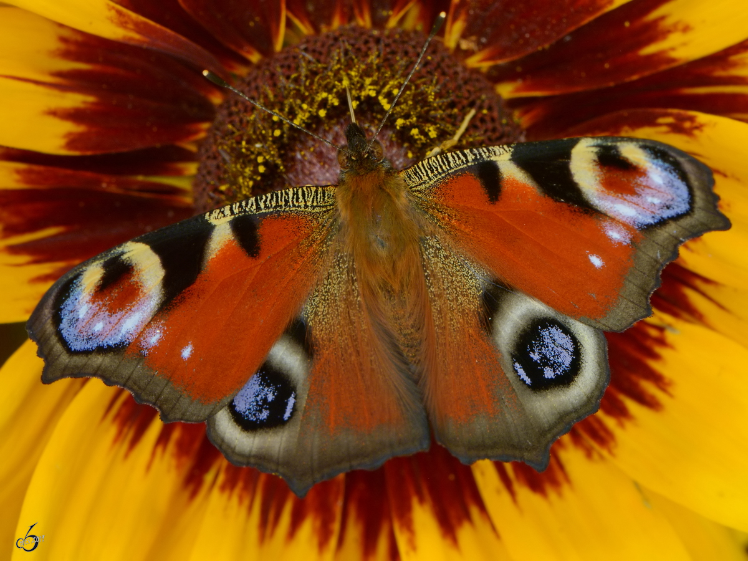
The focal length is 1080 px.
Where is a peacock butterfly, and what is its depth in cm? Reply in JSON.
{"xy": [389, 304], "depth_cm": 8.8}
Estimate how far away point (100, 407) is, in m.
0.092
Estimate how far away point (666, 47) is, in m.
0.090
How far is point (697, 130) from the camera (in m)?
0.087
